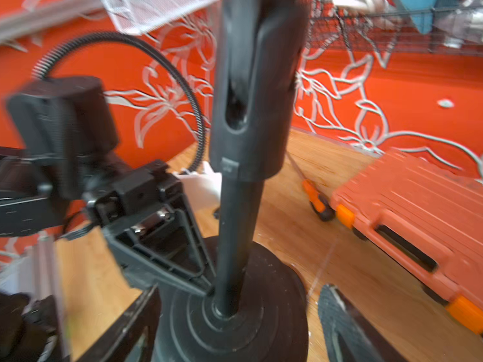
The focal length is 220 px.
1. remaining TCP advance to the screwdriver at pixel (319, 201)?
Roughly 31.3 cm ahead of the tips.
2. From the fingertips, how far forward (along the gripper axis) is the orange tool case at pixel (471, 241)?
About 17.5 cm, forward only.
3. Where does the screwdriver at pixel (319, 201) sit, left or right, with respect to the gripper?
Looks like right.
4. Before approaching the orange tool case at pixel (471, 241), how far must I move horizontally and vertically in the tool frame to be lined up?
In the gripper's own frame, pointing the fingers straight at the orange tool case at pixel (471, 241) calls for a shift of 32.6 cm right and 12.8 cm down.
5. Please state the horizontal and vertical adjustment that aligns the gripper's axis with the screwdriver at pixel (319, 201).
The alignment correction needed for the screwdriver at pixel (319, 201) in the end effector's frame is 15.8 cm right and 15.6 cm down.
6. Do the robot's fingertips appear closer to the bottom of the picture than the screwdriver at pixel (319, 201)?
Yes.
